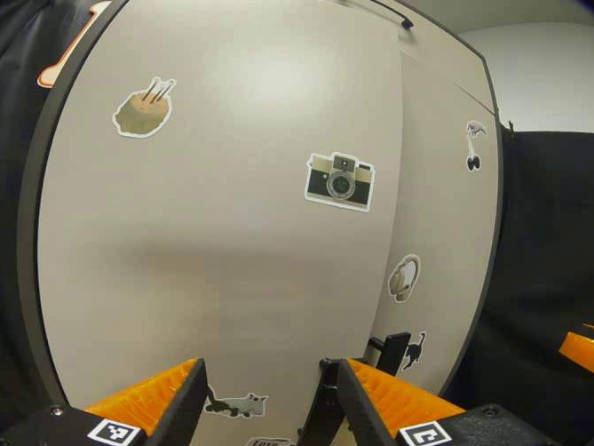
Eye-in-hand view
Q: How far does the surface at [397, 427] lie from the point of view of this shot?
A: Close to 7.1 cm.
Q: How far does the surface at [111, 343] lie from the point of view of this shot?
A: Close to 15.8 cm.
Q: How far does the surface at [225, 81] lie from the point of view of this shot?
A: Close to 17.6 cm.
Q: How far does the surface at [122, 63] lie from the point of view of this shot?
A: Close to 14.8 cm.
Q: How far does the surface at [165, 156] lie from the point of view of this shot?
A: Close to 16.7 cm.
